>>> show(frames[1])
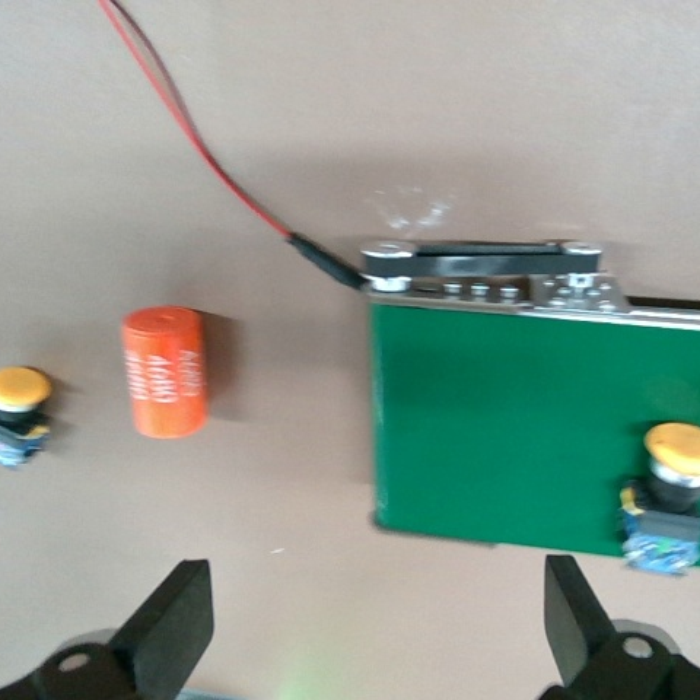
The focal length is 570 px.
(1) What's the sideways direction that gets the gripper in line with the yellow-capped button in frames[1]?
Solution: Right
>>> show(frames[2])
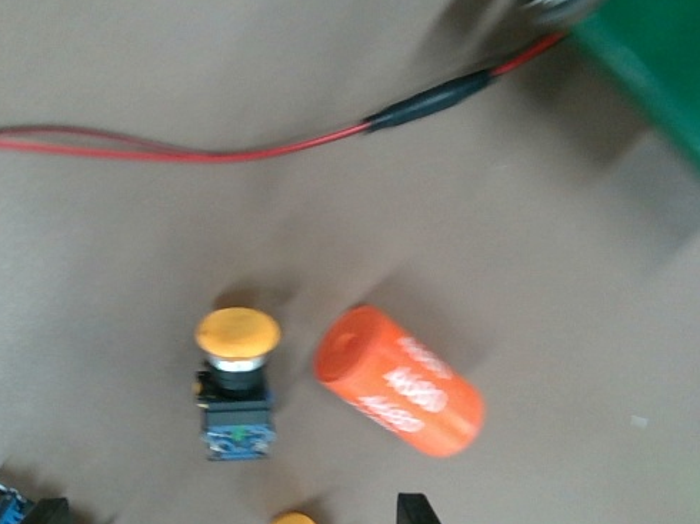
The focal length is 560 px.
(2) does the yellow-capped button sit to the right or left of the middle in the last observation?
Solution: Left
